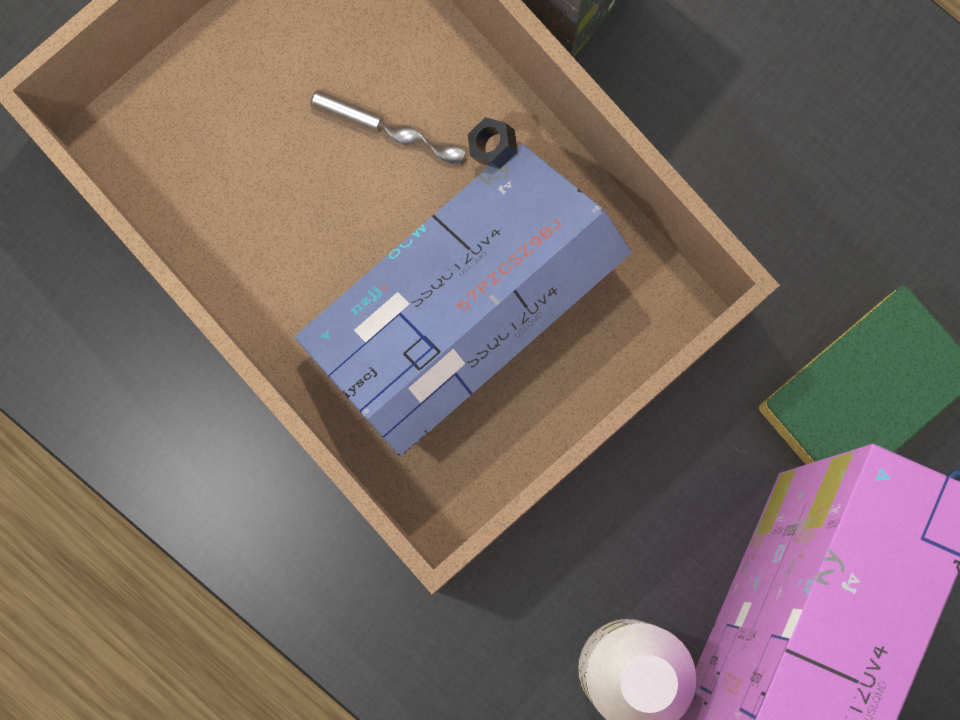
Q1. dist the sponge @ (870, 383) to the box @ (463, 296) in metres? Digits only.
A1. 0.25

Q2. what's the real distance the point at (214, 649) to the bottle @ (637, 672)
In metres, please. Digits only.
A2. 1.05

Q3. Tell me the distance from the viewpoint to the sponge @ (870, 383). In metres, please. Digits only.
A3. 1.23

